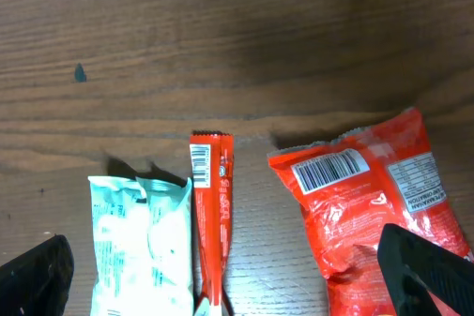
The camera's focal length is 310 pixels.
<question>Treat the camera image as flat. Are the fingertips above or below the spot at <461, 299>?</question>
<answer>above</answer>
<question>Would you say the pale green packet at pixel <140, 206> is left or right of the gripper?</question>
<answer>left</answer>
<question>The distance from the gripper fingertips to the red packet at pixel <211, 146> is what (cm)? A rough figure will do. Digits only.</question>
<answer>14</answer>
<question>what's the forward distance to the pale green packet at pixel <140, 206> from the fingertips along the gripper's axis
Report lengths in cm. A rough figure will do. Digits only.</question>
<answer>11</answer>
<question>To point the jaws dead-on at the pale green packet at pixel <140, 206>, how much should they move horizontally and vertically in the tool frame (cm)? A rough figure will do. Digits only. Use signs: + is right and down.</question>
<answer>-6, 6</answer>
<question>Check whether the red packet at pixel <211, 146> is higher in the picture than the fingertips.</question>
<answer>yes</answer>
